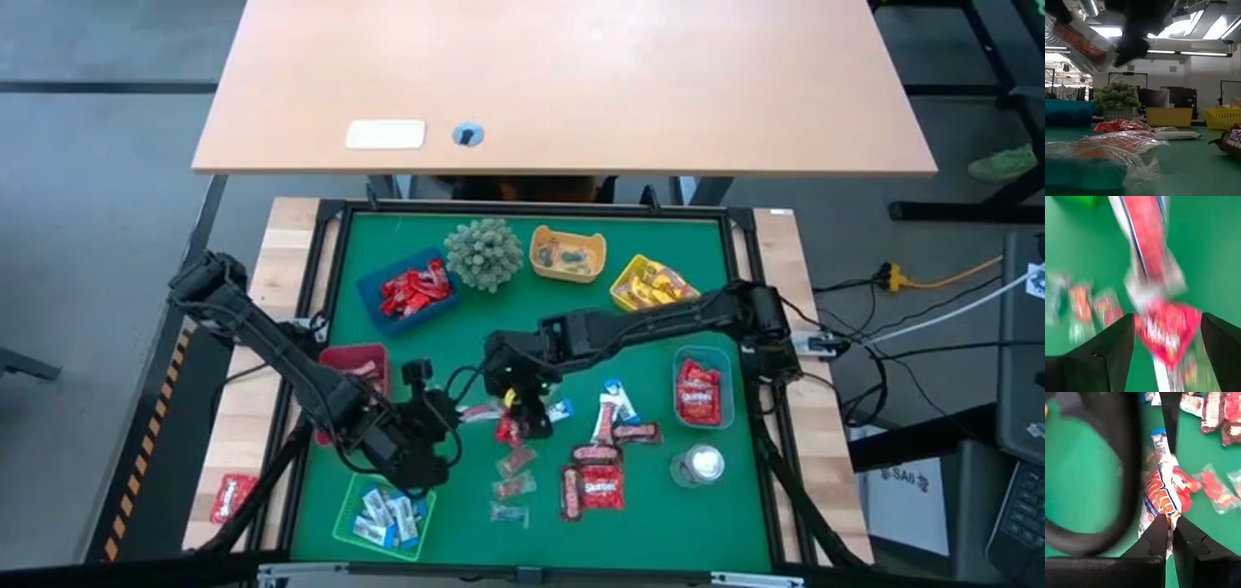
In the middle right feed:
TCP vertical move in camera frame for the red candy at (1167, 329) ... down
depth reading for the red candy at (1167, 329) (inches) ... 8.0
